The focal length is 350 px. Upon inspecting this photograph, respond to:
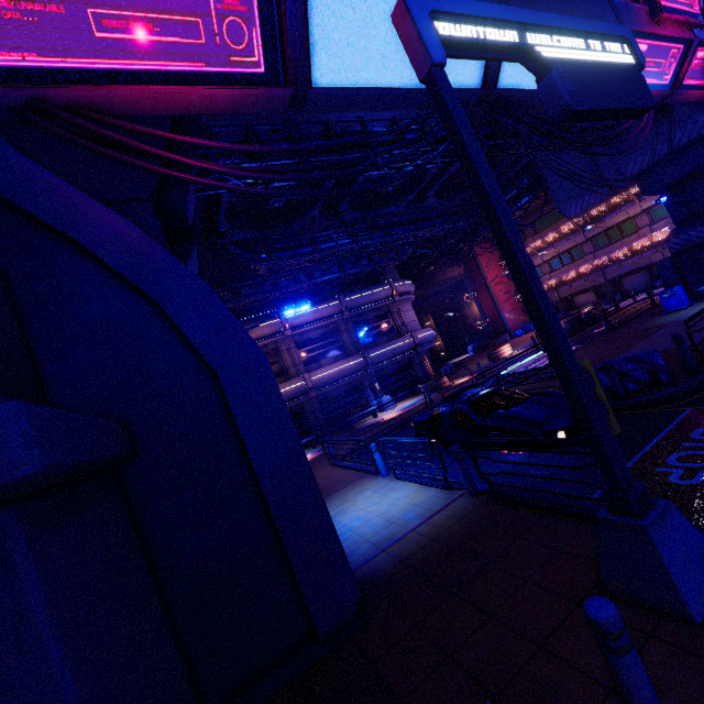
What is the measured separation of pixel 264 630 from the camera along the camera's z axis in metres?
4.96

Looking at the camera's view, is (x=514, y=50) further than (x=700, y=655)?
Yes

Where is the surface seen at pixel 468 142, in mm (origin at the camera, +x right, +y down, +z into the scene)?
(1320, -2384, 4004)

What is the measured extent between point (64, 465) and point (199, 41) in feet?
20.3

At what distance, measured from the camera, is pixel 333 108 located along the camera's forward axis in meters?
6.97

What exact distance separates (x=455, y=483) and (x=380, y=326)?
21.5 m

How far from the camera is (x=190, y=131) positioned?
8617 mm

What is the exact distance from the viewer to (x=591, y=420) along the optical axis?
3.80 metres

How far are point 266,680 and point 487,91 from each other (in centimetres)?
1206

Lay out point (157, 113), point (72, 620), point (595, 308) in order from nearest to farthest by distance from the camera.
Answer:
point (72, 620) → point (157, 113) → point (595, 308)

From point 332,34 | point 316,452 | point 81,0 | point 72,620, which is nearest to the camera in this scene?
point 72,620

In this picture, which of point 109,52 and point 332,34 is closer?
point 109,52

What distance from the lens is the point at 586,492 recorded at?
247 inches

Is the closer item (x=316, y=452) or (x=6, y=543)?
(x=6, y=543)

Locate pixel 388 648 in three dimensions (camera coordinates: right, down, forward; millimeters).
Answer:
(461, 3708, 4402)

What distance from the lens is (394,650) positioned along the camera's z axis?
4332 mm

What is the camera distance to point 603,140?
17875mm

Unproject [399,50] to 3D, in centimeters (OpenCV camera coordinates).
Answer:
(94, -593, 692)

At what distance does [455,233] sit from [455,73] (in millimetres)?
25693

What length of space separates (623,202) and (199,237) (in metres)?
36.7

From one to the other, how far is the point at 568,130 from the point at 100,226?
769 inches

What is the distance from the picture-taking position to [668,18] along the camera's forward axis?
1046 centimetres

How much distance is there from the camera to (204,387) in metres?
5.36
